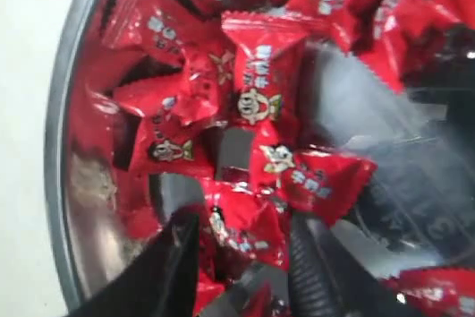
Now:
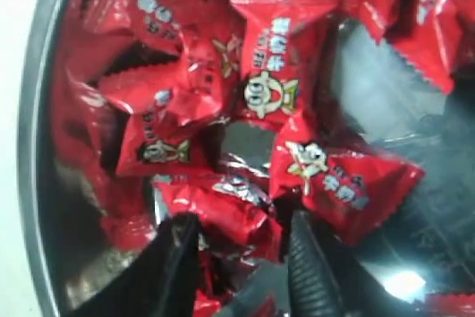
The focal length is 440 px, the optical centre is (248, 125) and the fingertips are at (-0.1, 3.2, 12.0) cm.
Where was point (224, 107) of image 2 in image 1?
[220, 110]
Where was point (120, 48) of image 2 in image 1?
[132, 62]
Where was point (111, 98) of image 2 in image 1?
[124, 104]
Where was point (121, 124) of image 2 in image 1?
[132, 128]
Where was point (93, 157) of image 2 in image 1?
[108, 158]
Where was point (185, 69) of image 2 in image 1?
[187, 78]
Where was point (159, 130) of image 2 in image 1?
[166, 131]
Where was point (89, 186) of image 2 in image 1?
[105, 184]
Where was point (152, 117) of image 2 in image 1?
[160, 120]
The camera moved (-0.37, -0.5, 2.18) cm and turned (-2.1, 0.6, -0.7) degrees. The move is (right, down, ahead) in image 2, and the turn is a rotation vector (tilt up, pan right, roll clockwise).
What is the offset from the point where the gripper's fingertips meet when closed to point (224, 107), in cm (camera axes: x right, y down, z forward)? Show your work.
Same point in image 1: (220, 110)
Lens distortion: small
With the camera's turn undone = (220, 110) rotated by (2.1, -0.6, 0.7) degrees = (216, 93)
Disparity in y = 93 - 107 = -14 px
Pixels from centre = 93 - 125 = -32 px
Depth = (focal length * move down - pixels from centre * move ahead) / disparity = (440 * (-0.5) - (-32) * 2.18) / (-14) = (-220 - (-69.76)) / (-14) = -150.24 / (-14) = 10.7 cm
Right of the camera = (x - centre x) * depth / focal length = (224 - 248) * 10.7 / 440 = -0.6 cm
Down from the camera = (y - centre y) * depth / focal length = (107 - 125) * 10.7 / 440 = -0.4 cm
From the fingertips = (right, down, depth) - fingertips = (-0.6, -0.4, 10.7) - (-0.1, 3.2, 12.0) = (-0.5, -3.6, -1.3) cm
Would the fingertips close on that exact spot? no
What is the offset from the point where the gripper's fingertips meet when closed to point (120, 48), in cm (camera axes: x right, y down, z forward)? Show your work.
Same point in image 1: (132, 62)
Lens distortion: small
With the camera's turn undone = (132, 62) rotated by (2.1, -0.6, 0.7) degrees = (127, 44)
Disparity in x = 127 - 120 = 7 px, too small to triangulate
Depth ~ 13.1 cm
Right of the camera = (x - centre x) * depth / focal length = (120 - 248) * 13.1 / 440 = -3.8 cm
Down from the camera = (y - centre y) * depth / focal length = (48 - 125) * 13.1 / 440 = -2.3 cm
From the fingertips = (right, down, depth) - fingertips = (-3.8, -2.3, 13.1) - (-0.1, 3.2, 12.0) = (-3.7, -5.5, 1.1) cm
Would the fingertips close on that exact spot? no
